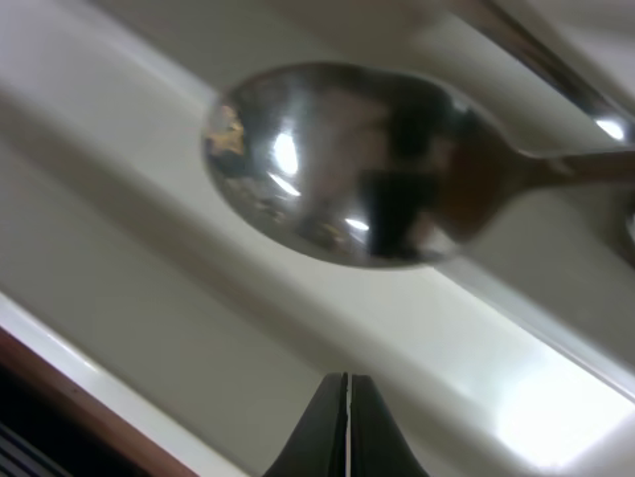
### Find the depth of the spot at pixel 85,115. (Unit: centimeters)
Looks like 16.8 cm.

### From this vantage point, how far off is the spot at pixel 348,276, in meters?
Depth: 0.150 m.

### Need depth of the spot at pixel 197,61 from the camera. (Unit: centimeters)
That's 14.1 cm.

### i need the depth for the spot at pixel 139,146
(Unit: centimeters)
16.4 cm from the camera.

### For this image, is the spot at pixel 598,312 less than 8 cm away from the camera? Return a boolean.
false

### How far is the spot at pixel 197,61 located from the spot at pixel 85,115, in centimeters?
Close to 5.7 cm.

